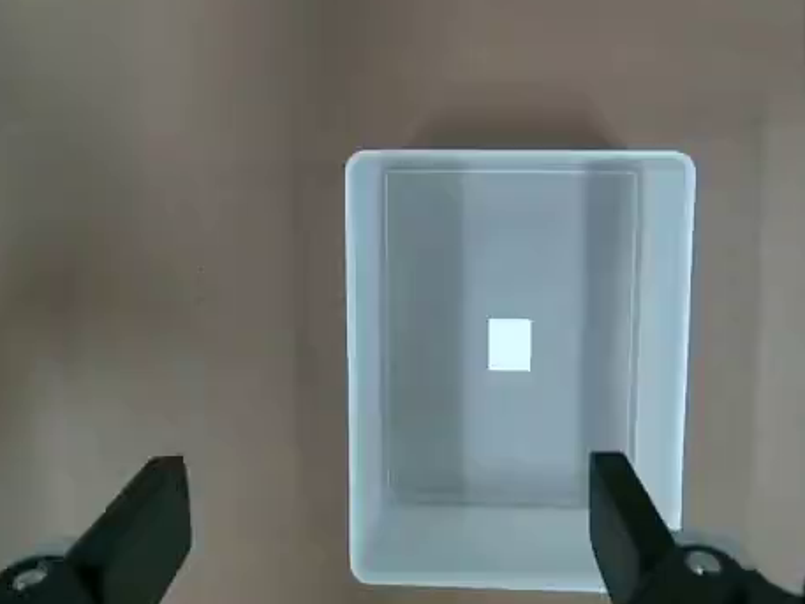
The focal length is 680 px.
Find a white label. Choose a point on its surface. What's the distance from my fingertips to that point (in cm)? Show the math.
Where the fingertips would meet: at (394, 458), depth ≈ 15.6 cm
White label: at (509, 344), depth ≈ 58.2 cm
Forward = object depth - fingertip depth = 58.2 - 15.6 = 42.6 cm
Right of the fingertips ≈ 7.5 cm
Down from the fingertips ≈ 5.2 cm
Straight-line distance = √(forward² + right² + down²) = √(42.6² + 7.5² + 5.2²) = 43.6 cm
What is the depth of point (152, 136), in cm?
58.5
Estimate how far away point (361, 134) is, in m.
0.574
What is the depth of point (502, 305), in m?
0.579
